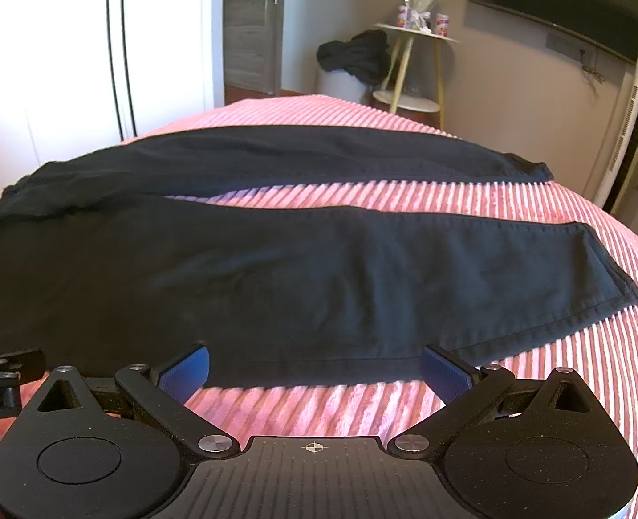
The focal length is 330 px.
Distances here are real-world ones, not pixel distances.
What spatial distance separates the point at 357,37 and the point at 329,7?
20.12 inches

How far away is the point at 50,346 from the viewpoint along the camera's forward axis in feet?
0.54

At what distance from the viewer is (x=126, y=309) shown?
0.655ft

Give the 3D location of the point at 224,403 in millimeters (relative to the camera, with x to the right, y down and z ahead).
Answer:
(-53, 80, 168)

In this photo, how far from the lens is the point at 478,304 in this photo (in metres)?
0.24

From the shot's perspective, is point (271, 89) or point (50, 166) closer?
point (50, 166)

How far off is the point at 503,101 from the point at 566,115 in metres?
0.39

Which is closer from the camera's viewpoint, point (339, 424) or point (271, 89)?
point (339, 424)

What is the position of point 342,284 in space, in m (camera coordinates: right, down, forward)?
(0.017, 0.018, 0.242)

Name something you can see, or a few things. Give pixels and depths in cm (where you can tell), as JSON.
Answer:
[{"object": "wall screen", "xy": [556, 7]}, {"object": "small round side table", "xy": [419, 34], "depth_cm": 135.7}, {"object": "bedspread", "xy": [534, 204], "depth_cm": 39.3}]

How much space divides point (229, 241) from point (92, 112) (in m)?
1.23

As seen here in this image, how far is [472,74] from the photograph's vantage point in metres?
1.62

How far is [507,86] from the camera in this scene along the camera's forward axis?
150.8 centimetres

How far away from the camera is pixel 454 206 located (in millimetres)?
355

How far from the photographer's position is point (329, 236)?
0.28 meters

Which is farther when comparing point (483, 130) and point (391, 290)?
point (483, 130)

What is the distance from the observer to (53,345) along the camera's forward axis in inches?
6.48

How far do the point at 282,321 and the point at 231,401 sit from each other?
0.205ft
